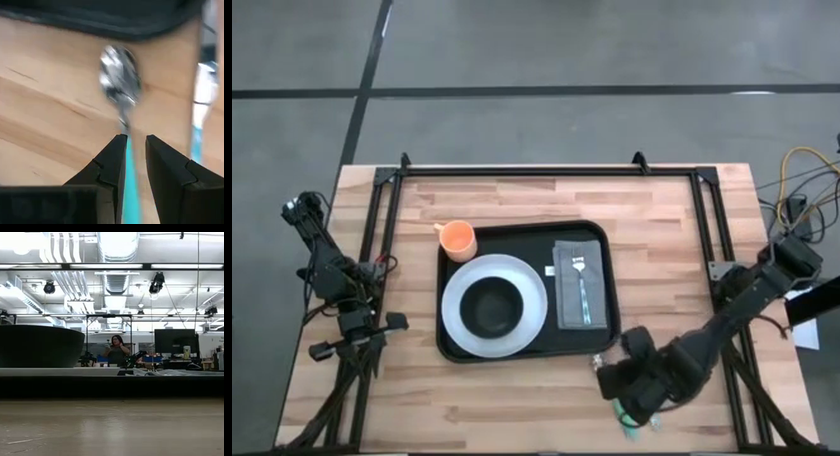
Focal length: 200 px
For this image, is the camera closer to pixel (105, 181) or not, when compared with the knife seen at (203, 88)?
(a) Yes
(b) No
a
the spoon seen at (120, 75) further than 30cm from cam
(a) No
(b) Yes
a
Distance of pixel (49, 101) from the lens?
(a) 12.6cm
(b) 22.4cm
b
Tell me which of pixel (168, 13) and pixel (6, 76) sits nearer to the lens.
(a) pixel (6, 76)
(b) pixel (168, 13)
b
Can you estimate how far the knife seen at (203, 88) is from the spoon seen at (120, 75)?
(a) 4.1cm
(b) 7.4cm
b
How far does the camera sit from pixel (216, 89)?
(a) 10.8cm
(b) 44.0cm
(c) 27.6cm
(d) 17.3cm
d
